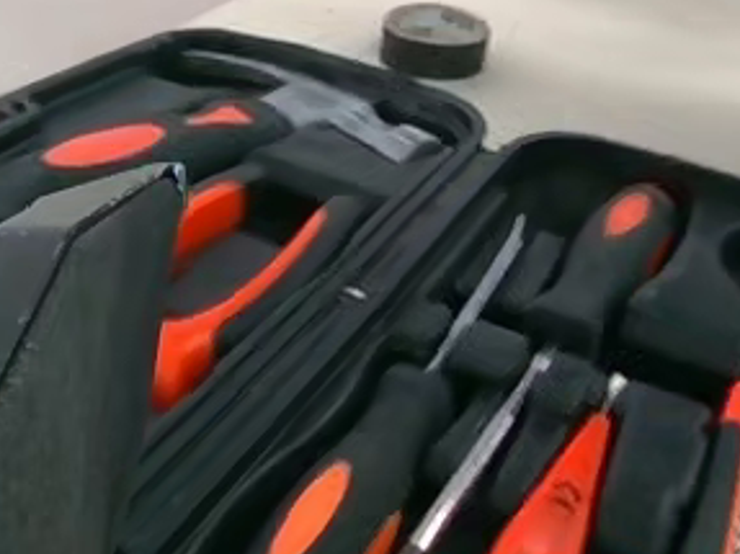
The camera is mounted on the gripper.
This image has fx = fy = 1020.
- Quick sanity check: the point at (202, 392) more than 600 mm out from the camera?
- nope
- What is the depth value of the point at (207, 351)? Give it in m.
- It's roughly 0.248 m from the lens.
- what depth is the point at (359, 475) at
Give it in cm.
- It's roughly 22.1 cm from the lens.
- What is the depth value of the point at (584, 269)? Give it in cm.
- That's 28.9 cm.
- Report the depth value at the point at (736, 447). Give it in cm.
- Its depth is about 24.3 cm.
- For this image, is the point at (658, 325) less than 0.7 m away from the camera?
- yep
